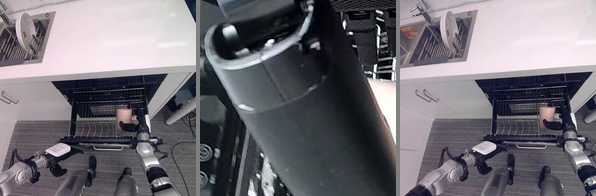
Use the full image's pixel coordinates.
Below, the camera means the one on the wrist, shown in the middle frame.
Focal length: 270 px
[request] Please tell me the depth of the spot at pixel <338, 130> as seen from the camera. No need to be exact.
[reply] 68 millimetres
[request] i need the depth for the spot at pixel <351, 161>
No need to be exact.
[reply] 74 millimetres
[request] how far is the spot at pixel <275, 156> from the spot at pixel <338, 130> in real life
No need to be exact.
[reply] 19 millimetres
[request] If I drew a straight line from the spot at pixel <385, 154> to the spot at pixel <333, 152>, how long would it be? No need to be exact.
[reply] 18 millimetres
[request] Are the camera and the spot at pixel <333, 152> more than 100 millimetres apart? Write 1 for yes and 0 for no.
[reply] 0
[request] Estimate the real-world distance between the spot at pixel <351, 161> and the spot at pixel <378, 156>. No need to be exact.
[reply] 9 millimetres
